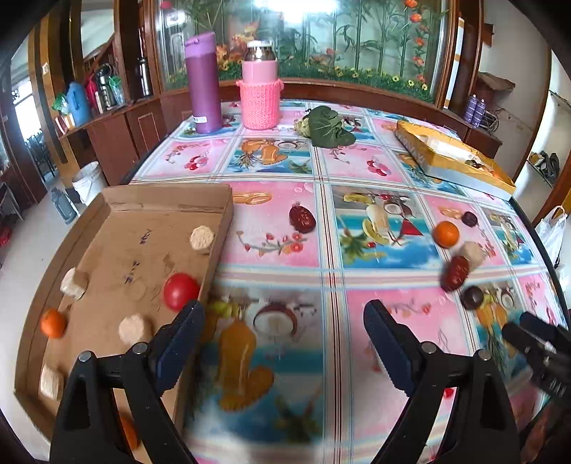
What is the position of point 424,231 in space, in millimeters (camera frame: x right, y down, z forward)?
(170, -11, 229)

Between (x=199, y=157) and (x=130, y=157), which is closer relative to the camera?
(x=199, y=157)

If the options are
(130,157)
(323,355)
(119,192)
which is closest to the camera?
(323,355)

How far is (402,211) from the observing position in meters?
0.250

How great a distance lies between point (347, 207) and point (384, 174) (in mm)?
114

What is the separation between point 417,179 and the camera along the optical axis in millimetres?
304

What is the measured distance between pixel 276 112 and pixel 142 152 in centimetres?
125.9

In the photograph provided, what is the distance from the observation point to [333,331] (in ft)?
0.517

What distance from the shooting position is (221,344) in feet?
0.489

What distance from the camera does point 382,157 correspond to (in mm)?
344

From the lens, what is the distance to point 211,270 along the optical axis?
166 mm

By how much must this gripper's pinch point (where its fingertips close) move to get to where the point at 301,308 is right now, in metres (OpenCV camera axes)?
(0.014, 0.020, 0.040)

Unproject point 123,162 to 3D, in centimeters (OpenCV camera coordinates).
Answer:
(-112.2, -53.9, 115.7)

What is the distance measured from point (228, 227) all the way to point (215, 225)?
18 mm

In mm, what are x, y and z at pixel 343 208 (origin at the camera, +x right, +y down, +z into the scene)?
(69, -37, 249)

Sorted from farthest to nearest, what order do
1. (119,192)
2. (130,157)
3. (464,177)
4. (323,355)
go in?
1. (130,157)
2. (464,177)
3. (119,192)
4. (323,355)

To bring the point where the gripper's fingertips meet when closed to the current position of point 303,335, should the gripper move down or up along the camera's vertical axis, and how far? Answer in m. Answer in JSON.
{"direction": "down", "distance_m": 0.038}

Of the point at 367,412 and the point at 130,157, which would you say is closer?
the point at 367,412

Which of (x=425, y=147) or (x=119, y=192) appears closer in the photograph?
(x=119, y=192)

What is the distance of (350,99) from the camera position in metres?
1.023

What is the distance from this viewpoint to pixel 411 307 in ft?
0.551

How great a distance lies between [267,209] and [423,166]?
29.2 centimetres

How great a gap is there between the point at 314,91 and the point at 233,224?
1147 millimetres

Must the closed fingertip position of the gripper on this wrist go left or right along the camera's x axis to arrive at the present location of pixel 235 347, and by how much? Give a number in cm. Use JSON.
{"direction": "left", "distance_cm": 3.7}

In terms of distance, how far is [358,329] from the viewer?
0.158 m

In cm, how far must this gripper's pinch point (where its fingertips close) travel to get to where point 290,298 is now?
4.8

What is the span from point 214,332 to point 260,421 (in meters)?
0.078
